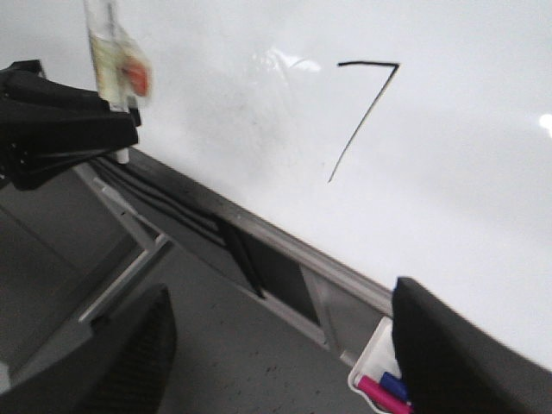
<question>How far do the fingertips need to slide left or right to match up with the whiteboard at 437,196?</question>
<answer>10.6cm to the right</answer>
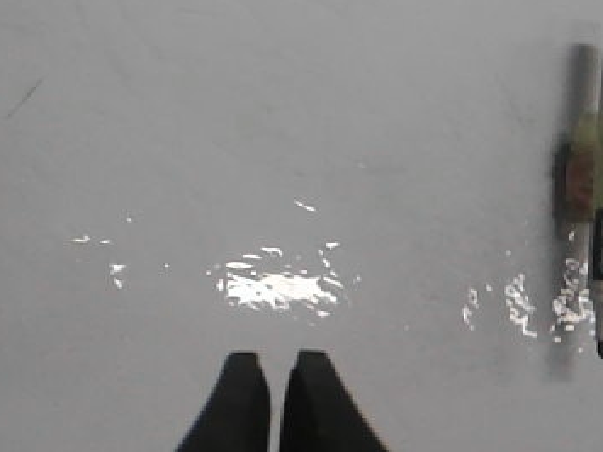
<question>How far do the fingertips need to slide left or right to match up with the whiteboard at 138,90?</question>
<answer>4.6cm to the left</answer>
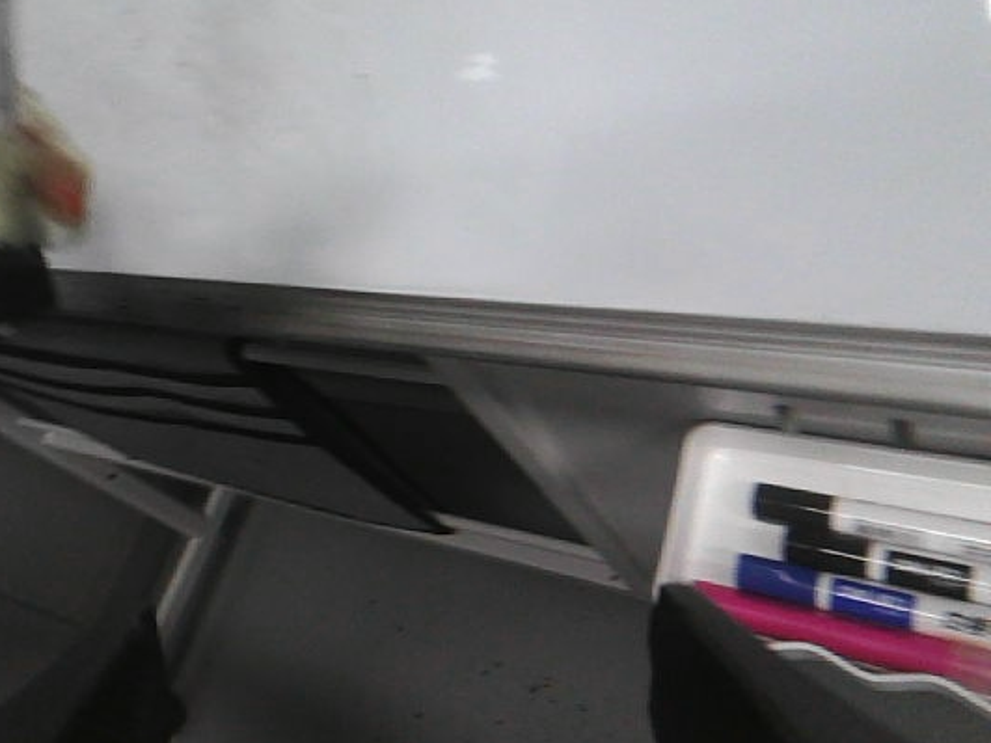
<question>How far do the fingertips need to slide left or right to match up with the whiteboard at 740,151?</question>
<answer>8.4cm to the right</answer>
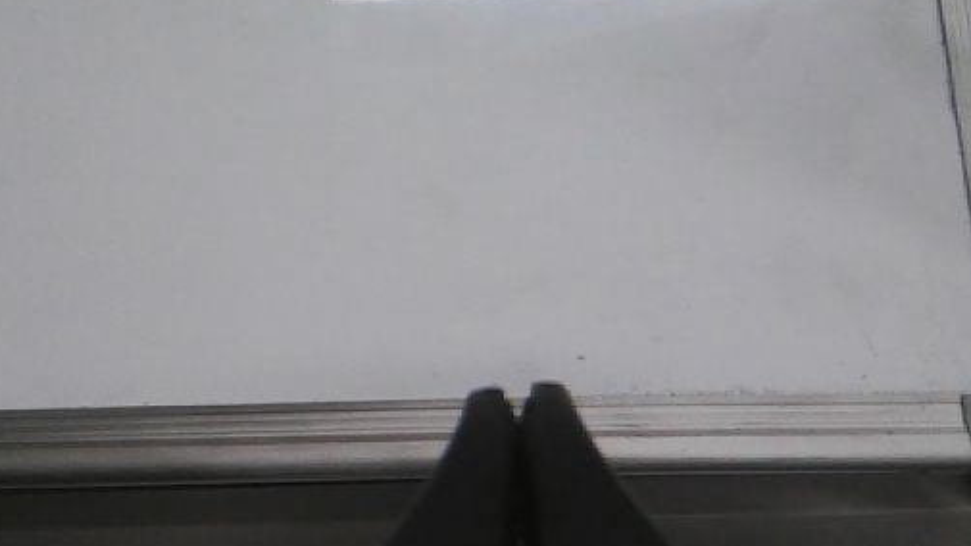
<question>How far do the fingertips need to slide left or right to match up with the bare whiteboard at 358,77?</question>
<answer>4.8cm to the left</answer>
